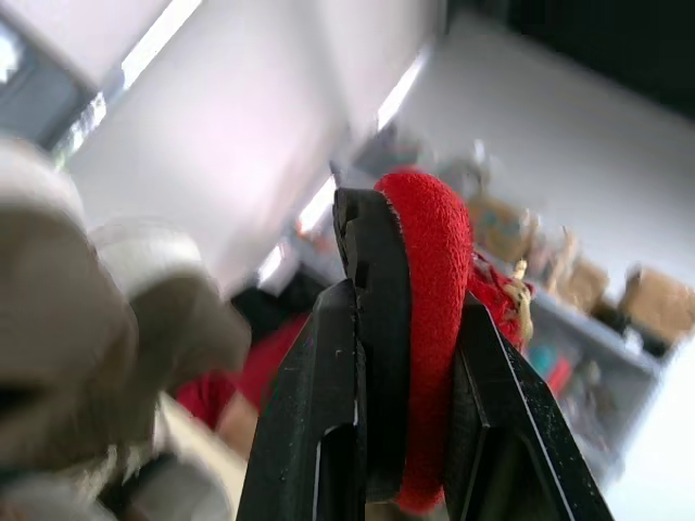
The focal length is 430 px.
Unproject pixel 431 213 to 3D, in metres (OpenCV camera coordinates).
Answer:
(0.014, -0.008, 0.076)

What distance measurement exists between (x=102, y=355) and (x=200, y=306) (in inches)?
4.00

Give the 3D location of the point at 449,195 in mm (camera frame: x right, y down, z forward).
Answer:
(18, -12, 81)

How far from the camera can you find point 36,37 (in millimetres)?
847

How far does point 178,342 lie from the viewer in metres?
0.226

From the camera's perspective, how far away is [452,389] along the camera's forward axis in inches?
2.72

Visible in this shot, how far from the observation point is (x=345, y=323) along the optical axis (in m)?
0.072

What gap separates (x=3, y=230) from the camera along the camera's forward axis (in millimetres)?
132

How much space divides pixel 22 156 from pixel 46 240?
3.9cm

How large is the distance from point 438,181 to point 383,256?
22 mm

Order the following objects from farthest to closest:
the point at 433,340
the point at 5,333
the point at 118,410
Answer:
the point at 118,410 > the point at 5,333 > the point at 433,340

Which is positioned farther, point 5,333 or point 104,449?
point 104,449

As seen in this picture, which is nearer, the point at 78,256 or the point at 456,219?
the point at 456,219

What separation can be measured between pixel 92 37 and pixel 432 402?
115.9 centimetres

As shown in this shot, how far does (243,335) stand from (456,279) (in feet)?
0.671

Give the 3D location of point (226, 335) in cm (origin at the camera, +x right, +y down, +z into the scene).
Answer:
(-7.1, 4.4, 24.3)

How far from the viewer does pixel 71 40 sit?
0.899 metres

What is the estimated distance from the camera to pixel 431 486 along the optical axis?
72mm

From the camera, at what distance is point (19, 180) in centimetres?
14.7

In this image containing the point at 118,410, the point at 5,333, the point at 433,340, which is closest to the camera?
the point at 433,340

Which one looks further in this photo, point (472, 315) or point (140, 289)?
point (140, 289)

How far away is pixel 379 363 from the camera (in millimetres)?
68
